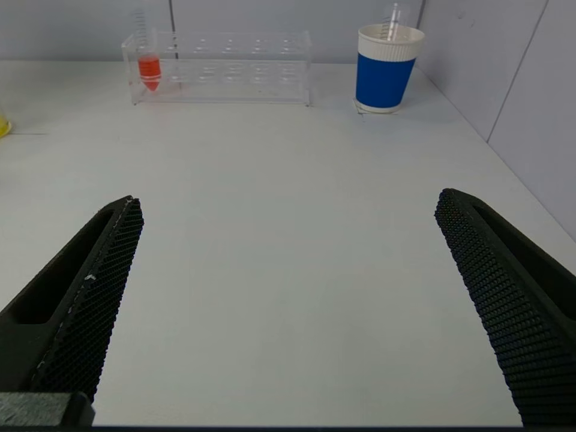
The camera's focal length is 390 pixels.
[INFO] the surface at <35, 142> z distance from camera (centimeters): 42
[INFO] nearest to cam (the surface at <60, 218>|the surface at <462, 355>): surface at <462, 355>
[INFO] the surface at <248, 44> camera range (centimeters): 65
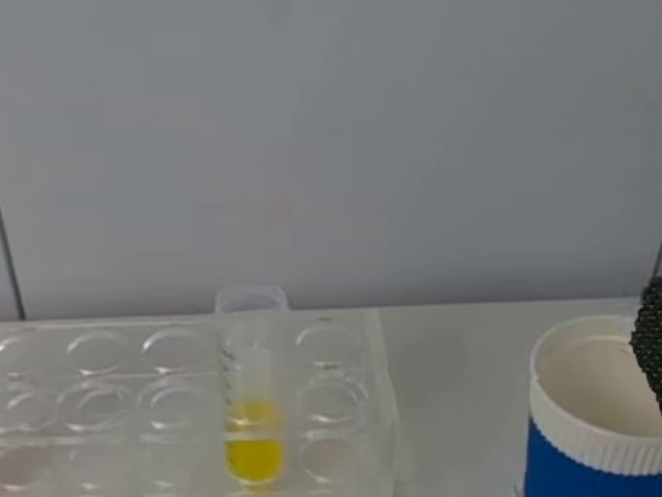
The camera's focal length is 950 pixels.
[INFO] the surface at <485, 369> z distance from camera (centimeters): 54
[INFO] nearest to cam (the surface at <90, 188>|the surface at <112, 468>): surface at <112, 468>
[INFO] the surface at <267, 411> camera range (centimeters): 41
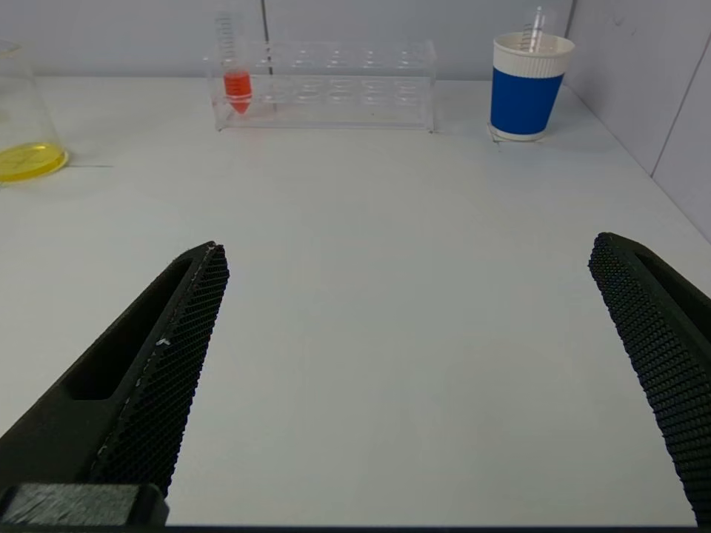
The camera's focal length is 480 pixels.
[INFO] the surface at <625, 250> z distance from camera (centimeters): 11
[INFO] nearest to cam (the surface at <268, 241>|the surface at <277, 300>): surface at <277, 300>
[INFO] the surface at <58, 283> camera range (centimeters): 34
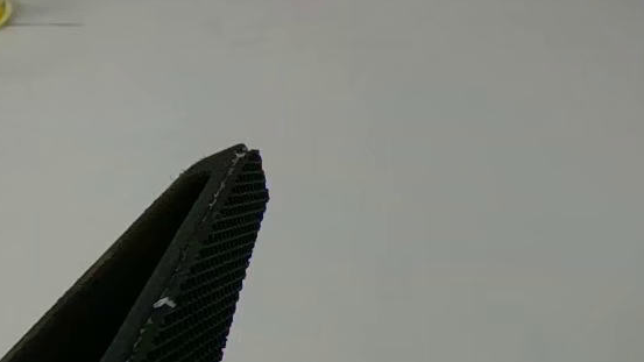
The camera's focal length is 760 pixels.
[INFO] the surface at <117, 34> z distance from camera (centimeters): 48
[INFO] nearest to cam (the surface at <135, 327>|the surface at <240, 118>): surface at <135, 327>
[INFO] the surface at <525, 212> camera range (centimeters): 31
